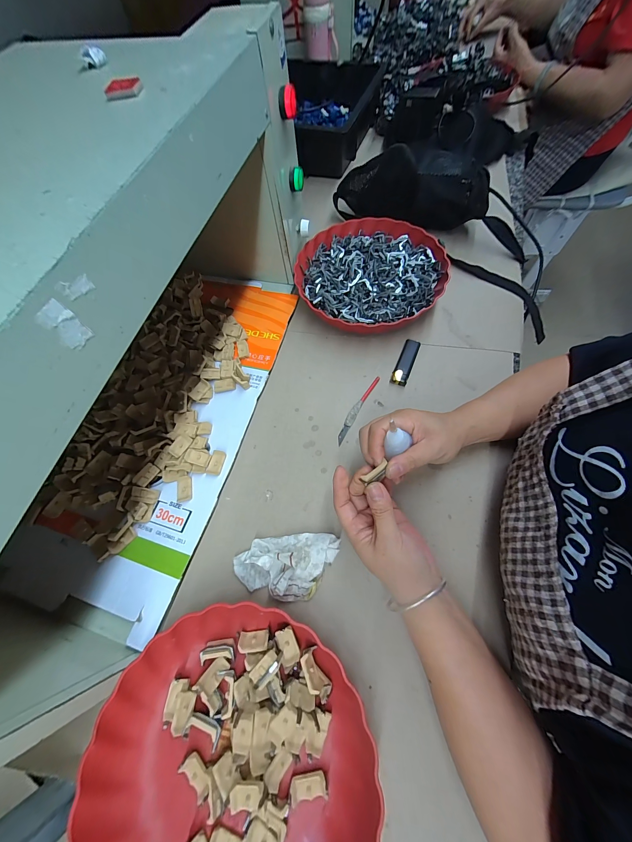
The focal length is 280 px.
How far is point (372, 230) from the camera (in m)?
0.453
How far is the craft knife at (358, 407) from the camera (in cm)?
40.2
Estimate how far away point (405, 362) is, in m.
0.419
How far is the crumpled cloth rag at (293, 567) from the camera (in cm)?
31.7
